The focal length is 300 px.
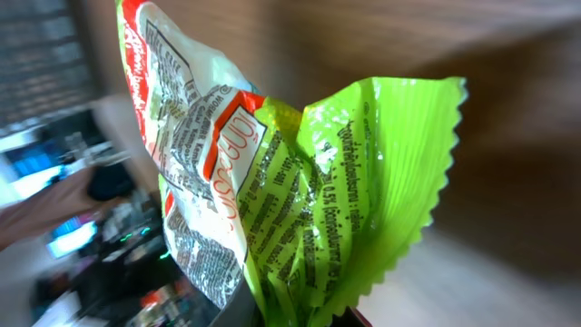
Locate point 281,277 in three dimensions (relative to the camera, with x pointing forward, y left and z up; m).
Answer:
(0.077, 0.002, -0.030)

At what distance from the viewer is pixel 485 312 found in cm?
11.7

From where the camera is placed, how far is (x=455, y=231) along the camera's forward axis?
114 mm

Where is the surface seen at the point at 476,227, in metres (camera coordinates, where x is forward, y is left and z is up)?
(0.107, -0.069, -0.024)

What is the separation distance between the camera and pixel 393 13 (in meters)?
0.103

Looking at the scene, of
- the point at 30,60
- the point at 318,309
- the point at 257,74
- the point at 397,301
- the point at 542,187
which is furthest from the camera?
the point at 30,60

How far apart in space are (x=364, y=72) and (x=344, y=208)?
69mm

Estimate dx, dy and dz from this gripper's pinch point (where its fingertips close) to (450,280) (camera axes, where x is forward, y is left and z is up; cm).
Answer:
(2.9, -6.9, -1.5)

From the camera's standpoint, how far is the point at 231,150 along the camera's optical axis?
8.8 centimetres

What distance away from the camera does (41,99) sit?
459 millimetres

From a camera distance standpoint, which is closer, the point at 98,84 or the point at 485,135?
the point at 485,135

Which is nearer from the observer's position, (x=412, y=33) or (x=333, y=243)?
(x=333, y=243)

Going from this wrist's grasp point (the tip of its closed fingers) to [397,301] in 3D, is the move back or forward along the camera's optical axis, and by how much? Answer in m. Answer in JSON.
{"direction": "forward", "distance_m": 0.059}

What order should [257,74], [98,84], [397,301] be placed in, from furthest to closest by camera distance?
[98,84] > [257,74] > [397,301]

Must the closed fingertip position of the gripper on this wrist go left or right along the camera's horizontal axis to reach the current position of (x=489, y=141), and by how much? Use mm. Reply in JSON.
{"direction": "right", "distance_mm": 65}

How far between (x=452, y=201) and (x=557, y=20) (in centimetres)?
6.3

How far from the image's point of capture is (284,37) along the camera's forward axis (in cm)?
15.0

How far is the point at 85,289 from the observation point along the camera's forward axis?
0.506 metres

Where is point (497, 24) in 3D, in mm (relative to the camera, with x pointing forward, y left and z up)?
(82, -59, 39)

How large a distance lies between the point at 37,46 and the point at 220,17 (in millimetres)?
393

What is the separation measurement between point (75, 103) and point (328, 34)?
0.536m

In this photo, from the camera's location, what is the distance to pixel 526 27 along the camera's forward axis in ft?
0.255

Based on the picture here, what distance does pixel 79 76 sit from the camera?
0.481m

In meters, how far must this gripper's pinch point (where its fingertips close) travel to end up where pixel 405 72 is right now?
0.082

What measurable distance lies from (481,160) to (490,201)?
0.015 meters

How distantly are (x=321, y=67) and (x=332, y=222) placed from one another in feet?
0.283
